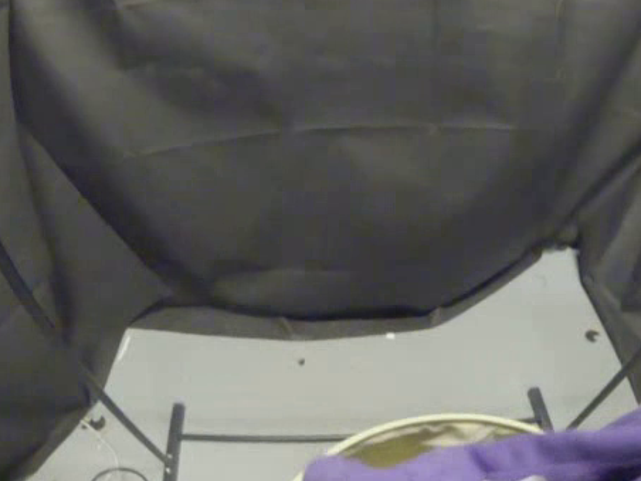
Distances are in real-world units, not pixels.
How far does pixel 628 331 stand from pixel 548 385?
1.238 ft

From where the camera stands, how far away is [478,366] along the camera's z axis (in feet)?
3.79

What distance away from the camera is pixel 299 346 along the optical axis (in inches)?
48.78

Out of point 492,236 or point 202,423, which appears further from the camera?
point 492,236

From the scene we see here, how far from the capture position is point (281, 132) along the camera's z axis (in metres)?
0.96

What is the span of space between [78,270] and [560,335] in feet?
4.61

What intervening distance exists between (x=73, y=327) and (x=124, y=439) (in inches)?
13.85

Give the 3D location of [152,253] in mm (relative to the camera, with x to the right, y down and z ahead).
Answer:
(-456, 31, 1163)

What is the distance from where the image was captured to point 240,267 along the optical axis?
1.19 meters

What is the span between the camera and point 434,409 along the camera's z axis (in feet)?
3.44

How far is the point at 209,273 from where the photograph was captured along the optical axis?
1.19 meters

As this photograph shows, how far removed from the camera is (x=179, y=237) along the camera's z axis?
111.2 centimetres

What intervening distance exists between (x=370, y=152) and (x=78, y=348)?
943 millimetres

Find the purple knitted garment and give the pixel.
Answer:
(609, 477)

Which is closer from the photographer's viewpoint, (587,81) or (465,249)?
(587,81)

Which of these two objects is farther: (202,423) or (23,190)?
(202,423)

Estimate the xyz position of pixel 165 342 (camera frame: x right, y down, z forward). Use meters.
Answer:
(-0.469, 0.330, 1.257)

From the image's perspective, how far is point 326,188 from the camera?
3.451 ft

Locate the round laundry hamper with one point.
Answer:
(424, 424)
